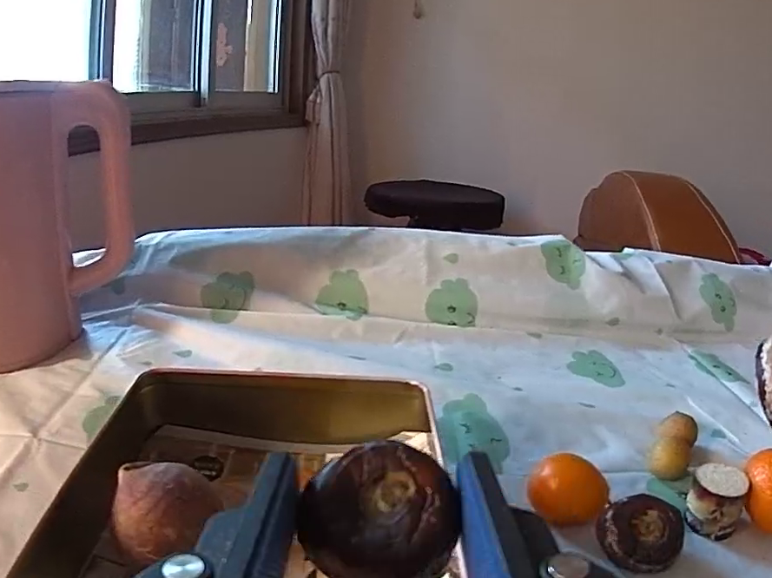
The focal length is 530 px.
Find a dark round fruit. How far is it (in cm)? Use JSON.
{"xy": [379, 513], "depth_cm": 10.9}
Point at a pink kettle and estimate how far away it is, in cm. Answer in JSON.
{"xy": [3, 285], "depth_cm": 31.6}
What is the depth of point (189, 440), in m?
0.273
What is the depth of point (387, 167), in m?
2.588
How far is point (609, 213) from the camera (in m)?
1.678
